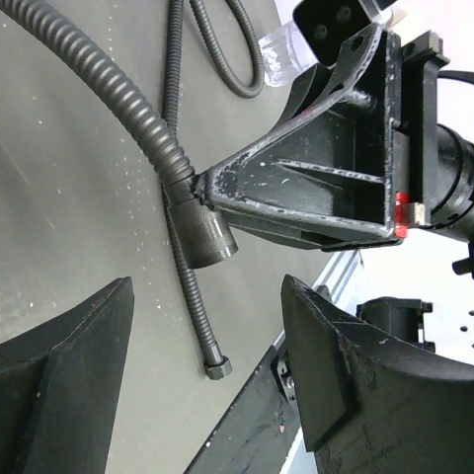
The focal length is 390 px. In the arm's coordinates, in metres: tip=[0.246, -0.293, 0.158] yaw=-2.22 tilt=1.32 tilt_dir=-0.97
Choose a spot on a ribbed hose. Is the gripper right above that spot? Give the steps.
Ribbed hose: pixel (52, 29)
Where the gripper would land: (24, 311)
Error right in the picture ≈ -0.065 m, ignoring height (the point only appears right of the landing spot because of the viewpoint)
Error up in the picture ≈ 0.086 m
Picture right, in the arm's axes = (cos(yaw), sin(yaw)) = (cos(-2.22), sin(-2.22)) = (-0.605, -0.797)
Picture up, in the arm's axes = (-sin(yaw), cos(yaw)) = (0.797, -0.605)
Move = error right × picture right + error up × picture up = -0.065 × (-0.605, -0.797) + 0.086 × (0.797, -0.605) = (0.108, 0.000) m
New position = tip + move = (0.246, -0.293) + (0.108, 0.000) = (0.354, -0.293) m
Length of the move = √(0.108² + 0.000²) = 0.108 m
Lined up (within 0.02 m)? 0.108 ≥ 0.02, so no
